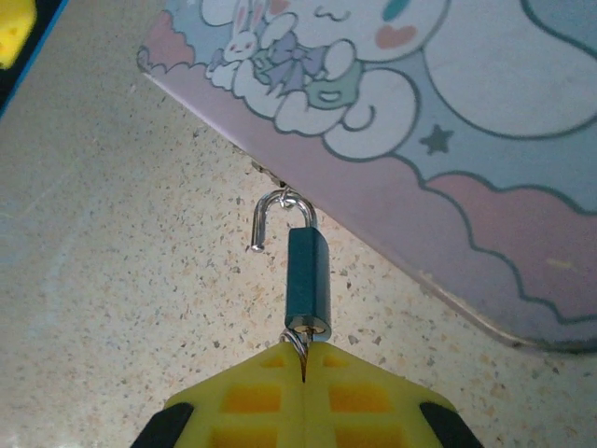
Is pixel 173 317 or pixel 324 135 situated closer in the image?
pixel 324 135

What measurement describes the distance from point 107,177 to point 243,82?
0.757 ft

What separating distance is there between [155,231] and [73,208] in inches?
4.87

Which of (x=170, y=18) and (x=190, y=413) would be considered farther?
(x=170, y=18)

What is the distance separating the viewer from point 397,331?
0.132m

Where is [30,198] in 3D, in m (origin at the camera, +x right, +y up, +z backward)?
(-0.272, 0.030, -0.365)

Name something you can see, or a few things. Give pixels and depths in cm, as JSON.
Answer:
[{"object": "padlock", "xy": [308, 281], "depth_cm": 9.1}, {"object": "key", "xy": [300, 344], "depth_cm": 8.8}]

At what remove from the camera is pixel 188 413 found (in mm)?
62

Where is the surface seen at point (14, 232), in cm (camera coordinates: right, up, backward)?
(-28.2, -0.5, -35.7)

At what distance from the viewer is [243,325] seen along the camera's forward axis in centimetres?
17.0

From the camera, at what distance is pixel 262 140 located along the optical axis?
0.092m

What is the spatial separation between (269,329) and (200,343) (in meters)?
0.043

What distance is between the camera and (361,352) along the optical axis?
136 millimetres

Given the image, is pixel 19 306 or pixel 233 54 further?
pixel 19 306

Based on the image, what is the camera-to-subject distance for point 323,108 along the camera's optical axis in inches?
3.30

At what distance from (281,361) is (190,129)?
0.203m

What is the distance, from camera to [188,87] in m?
0.117

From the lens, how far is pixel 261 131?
9.3cm
